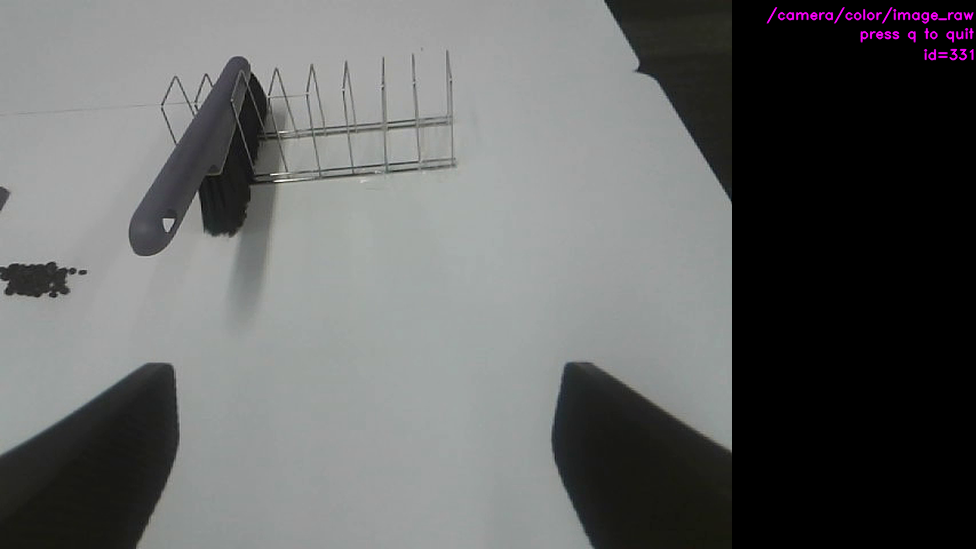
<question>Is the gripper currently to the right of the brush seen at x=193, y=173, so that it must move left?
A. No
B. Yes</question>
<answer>B</answer>
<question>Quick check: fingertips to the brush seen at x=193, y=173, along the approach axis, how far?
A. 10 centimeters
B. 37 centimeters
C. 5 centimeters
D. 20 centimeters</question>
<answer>B</answer>
